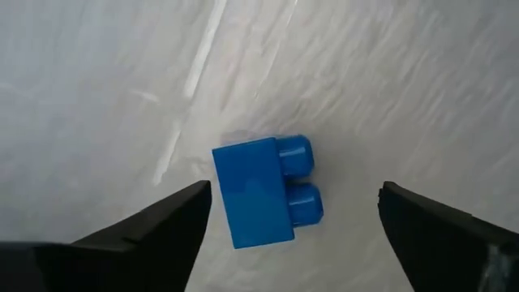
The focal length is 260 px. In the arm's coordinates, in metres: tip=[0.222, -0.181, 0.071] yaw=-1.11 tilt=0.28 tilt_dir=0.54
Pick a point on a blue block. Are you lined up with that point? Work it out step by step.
Blue block: pixel (272, 203)
Where the gripper would land: (281, 176)
Gap right in the picture ~ -0.005 m
Gap up in the picture ~ -0.017 m
Picture right, in the arm's axes = (cos(yaw), sin(yaw)) = (cos(-1.11), sin(-1.11)) = (0.445, -0.896)
Picture up, in the arm's axes = (-sin(yaw), cos(yaw)) = (0.896, 0.445)
Move = gap right * picture right + gap up * picture up = -0.005 * (0.445, -0.896) + (-0.017) * (0.896, 0.445) = (-0.017, -0.003) m
New position = tip + move = (0.222, -0.181) + (-0.017, -0.003) = (0.205, -0.184) m
Length of the move = sqrt((-0.017)**2 + (-0.003)**2) = 0.017 m
Lined up (within 0.02 m)? 0.017 < 0.02, so yes
